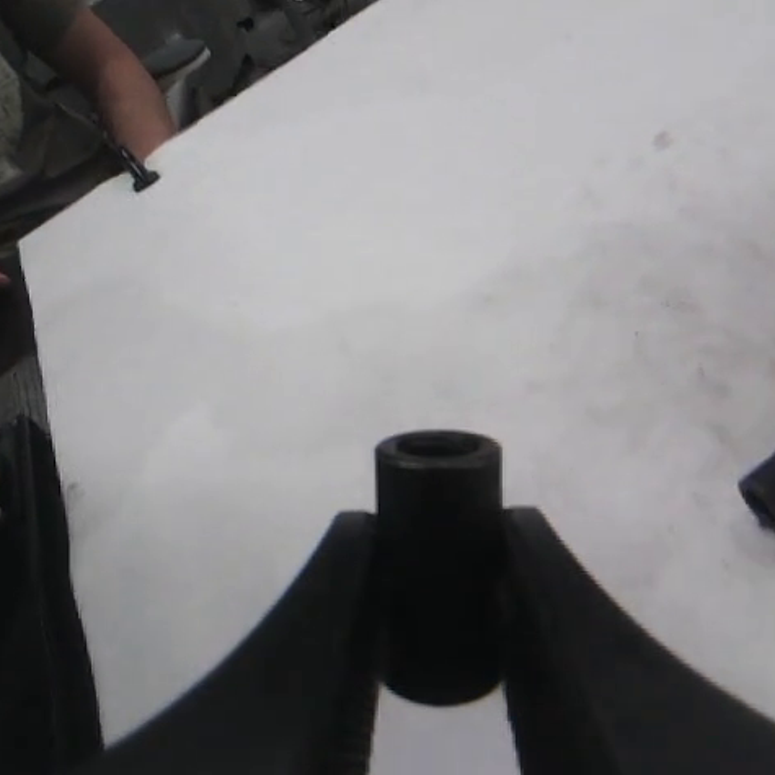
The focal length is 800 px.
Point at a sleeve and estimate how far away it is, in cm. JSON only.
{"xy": [438, 473], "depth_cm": 10.6}
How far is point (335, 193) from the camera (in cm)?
48.2
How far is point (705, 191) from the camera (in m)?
0.34
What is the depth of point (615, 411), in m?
0.28
